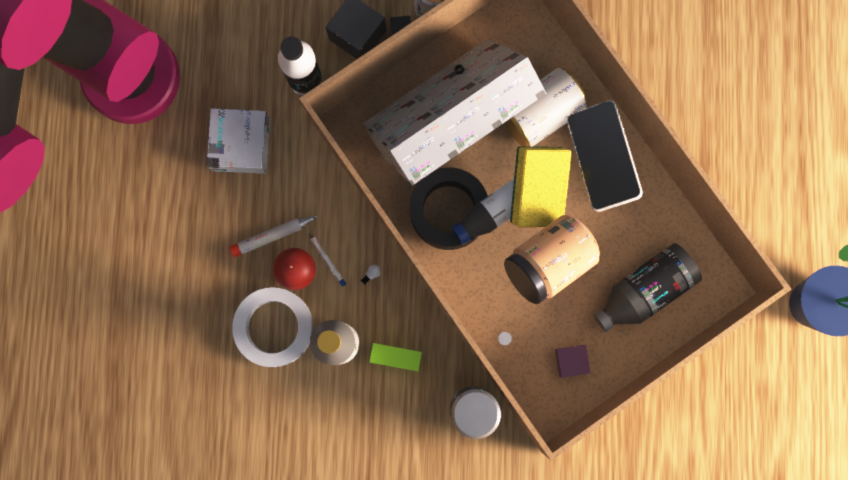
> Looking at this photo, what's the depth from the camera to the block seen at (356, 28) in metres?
1.47m
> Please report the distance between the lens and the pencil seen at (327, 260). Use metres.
1.48m
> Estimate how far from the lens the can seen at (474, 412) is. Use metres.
1.34m
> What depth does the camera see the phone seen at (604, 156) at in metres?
1.42m
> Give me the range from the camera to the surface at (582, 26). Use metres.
1.44m
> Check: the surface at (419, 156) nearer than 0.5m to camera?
no
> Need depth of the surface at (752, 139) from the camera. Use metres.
1.51m
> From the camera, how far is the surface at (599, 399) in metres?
1.46m
